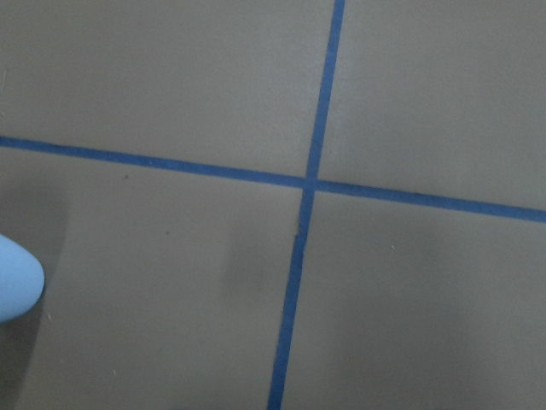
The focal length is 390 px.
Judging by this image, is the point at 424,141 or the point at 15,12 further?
the point at 15,12

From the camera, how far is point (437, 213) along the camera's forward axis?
0.319 m

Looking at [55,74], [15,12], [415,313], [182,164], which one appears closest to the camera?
[415,313]

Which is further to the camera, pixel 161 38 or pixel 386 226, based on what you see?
pixel 161 38

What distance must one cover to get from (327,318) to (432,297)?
0.082 meters

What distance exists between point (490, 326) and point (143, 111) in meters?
0.339

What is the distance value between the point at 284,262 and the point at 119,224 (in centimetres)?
14.3

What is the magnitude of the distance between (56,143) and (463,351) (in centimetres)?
38.1

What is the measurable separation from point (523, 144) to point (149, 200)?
32.0cm

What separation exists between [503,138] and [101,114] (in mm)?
358

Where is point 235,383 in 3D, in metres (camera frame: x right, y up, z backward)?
(-0.028, -0.133, -0.292)

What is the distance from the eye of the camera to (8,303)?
0.280 m

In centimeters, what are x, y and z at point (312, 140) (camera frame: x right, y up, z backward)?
(3.4, 5.5, -34.5)

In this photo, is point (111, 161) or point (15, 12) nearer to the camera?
point (111, 161)

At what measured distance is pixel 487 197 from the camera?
0.321m

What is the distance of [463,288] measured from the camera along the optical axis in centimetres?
30.1

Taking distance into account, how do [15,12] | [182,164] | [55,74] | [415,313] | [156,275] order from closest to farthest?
1. [415,313]
2. [156,275]
3. [182,164]
4. [55,74]
5. [15,12]

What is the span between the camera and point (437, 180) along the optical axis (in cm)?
32.7

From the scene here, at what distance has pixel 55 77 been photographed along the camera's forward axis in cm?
38.2

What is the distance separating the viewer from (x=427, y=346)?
11.46 inches

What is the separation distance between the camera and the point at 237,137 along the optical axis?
0.350 metres

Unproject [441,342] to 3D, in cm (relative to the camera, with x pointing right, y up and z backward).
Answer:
(12.4, -10.2, -29.1)

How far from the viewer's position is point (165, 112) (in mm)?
362
